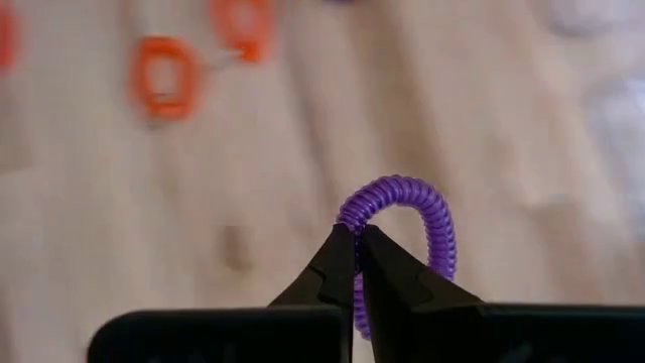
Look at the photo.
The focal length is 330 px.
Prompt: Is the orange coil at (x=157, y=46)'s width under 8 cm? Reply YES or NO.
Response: YES.

